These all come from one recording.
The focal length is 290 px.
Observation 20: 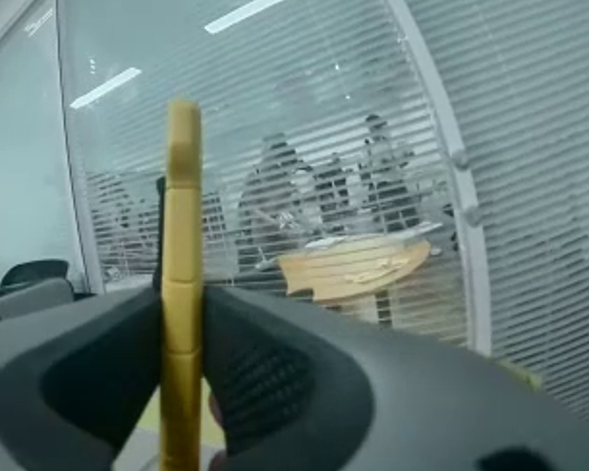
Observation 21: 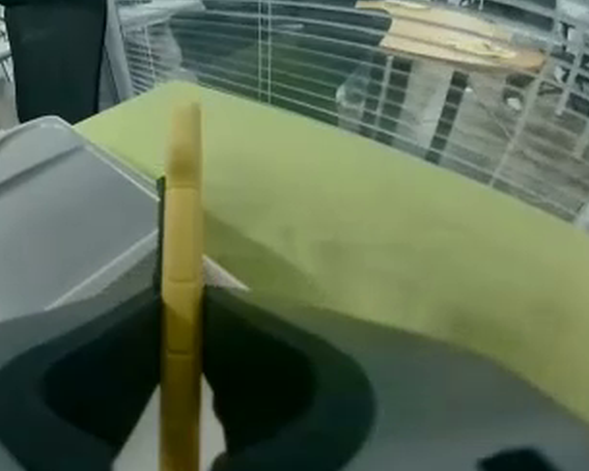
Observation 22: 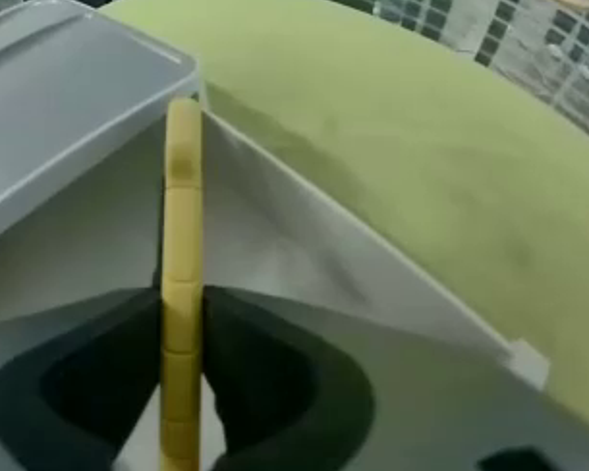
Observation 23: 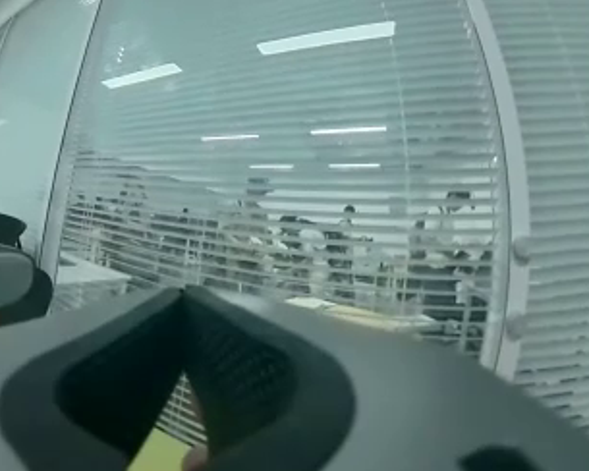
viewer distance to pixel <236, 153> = 54.2 cm
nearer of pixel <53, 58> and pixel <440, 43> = pixel <440, 43>
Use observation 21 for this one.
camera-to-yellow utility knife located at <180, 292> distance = 10.2 cm
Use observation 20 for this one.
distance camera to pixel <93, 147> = 75.3 cm
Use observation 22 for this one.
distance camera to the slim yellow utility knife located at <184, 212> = 10.2 cm
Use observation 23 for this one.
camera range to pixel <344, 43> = 48.8 cm
